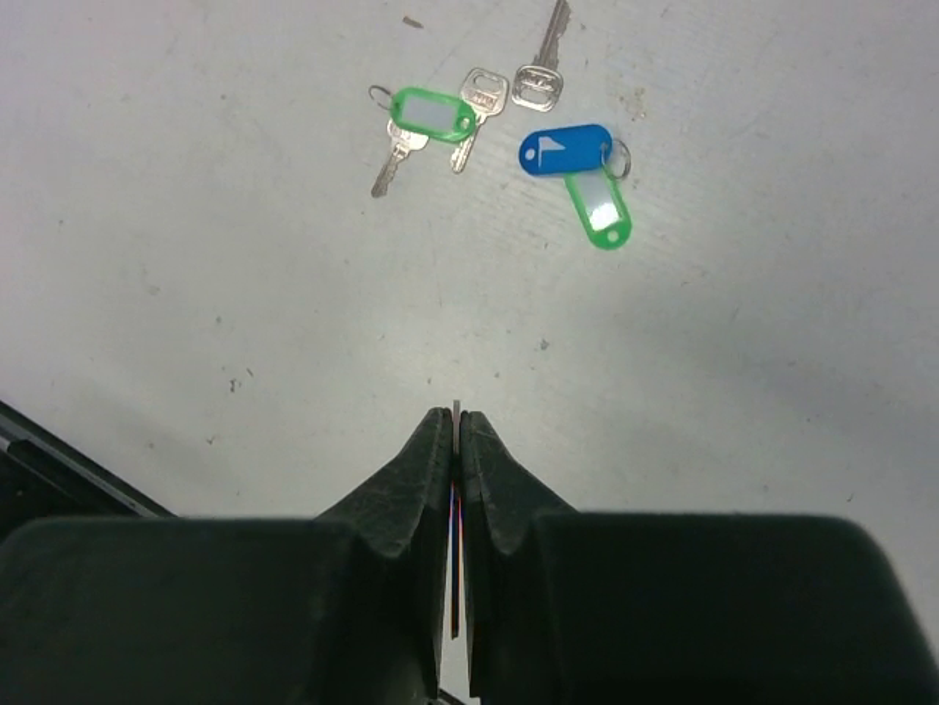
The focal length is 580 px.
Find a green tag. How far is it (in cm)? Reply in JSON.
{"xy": [437, 116], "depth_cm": 30.7}
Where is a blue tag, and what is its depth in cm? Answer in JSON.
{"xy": [565, 150], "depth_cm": 28.5}
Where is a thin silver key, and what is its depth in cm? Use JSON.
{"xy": [405, 143], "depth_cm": 31.4}
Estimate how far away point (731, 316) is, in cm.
28.1
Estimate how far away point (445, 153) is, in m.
0.309
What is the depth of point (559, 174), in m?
0.293
